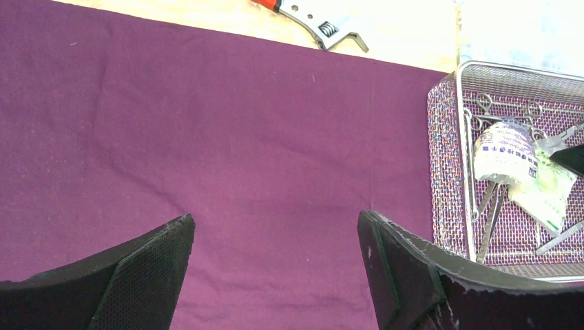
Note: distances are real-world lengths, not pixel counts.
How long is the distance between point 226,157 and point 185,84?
93mm

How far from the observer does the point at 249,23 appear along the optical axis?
0.353 metres

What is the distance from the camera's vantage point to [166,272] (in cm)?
11.1

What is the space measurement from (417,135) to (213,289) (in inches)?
12.03

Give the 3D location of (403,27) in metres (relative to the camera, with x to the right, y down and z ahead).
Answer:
(0.146, -0.191, 0.401)

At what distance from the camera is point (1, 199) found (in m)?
0.273

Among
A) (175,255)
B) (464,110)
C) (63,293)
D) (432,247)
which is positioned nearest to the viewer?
(63,293)

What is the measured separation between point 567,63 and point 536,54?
5.8 centimetres

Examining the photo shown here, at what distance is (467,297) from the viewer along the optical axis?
2.38 inches

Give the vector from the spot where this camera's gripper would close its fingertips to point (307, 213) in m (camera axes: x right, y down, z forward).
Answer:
(0.020, 0.028, 0.188)

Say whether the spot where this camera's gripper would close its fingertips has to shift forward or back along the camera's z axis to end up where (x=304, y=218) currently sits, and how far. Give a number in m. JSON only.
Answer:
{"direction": "forward", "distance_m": 0.186}

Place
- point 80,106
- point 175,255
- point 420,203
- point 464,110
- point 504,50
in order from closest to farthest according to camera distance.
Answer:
point 175,255
point 80,106
point 464,110
point 420,203
point 504,50

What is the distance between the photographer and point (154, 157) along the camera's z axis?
30.8 cm

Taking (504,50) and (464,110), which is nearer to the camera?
(464,110)

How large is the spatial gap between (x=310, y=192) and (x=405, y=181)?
0.405ft

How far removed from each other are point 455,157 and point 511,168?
3.40 inches

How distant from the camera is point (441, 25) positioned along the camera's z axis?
41.6 centimetres

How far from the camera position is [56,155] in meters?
0.287

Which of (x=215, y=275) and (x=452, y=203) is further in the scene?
(x=452, y=203)

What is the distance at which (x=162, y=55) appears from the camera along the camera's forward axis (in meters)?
0.324

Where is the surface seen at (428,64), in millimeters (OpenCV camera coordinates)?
(180, -141, 402)

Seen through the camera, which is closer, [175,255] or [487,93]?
[175,255]

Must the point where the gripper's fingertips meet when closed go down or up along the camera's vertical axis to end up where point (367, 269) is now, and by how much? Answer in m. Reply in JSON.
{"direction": "down", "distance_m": 0.022}

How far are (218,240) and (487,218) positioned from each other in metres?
0.341

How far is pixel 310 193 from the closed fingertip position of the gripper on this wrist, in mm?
193

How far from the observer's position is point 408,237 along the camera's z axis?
0.349 feet

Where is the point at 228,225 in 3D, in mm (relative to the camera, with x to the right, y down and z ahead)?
(-73, 61, 315)
